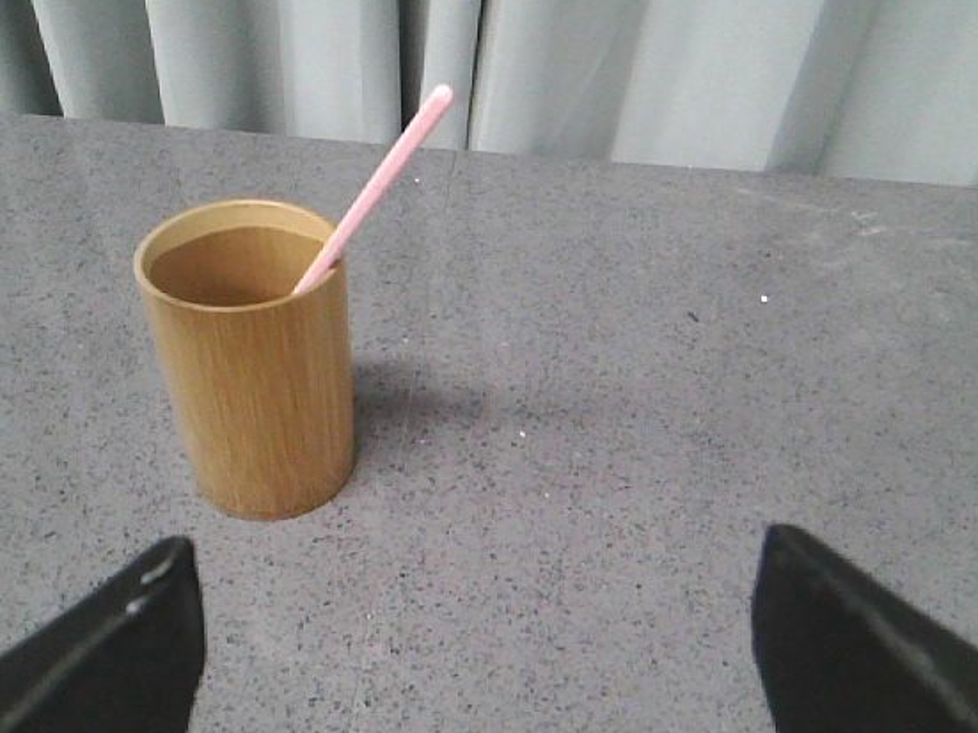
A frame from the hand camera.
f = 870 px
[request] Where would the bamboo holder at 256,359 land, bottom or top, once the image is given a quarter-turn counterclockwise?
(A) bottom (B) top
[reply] A
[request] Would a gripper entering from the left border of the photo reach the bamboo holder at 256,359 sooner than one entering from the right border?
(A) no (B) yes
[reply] B
